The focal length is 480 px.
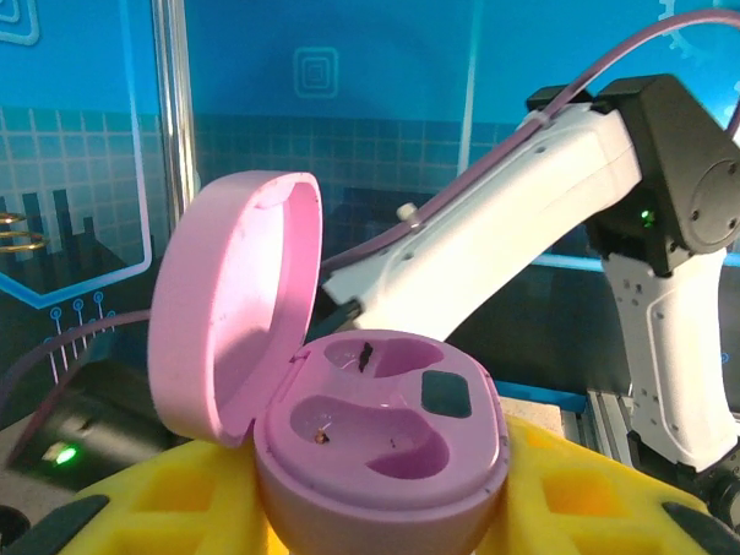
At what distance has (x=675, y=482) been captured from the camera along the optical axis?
39.0 centimetres

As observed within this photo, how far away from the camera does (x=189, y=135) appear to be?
839mm

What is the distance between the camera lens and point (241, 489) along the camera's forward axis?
0.064 m

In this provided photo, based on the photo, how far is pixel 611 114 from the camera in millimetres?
249

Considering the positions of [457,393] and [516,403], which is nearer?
[457,393]

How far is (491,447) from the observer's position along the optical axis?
0.067 m

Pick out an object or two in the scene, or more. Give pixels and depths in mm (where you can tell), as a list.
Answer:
- lilac charging case [377, 464]: 66 mm
- lid [228, 316]

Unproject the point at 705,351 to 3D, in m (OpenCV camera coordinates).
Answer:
(0.243, 0.053, 0.340)

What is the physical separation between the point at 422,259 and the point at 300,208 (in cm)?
15.0

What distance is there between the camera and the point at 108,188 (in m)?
0.737

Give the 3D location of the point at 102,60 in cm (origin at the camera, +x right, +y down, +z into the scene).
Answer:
(-39.5, -32.0, 69.8)

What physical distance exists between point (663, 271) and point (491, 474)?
0.937 feet

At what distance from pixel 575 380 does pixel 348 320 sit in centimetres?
65.2

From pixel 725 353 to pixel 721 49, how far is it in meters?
0.418

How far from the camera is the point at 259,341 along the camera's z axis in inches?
3.76

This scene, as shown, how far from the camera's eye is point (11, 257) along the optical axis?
0.609 metres

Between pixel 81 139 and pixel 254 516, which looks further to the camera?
pixel 81 139

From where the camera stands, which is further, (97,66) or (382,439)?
(97,66)
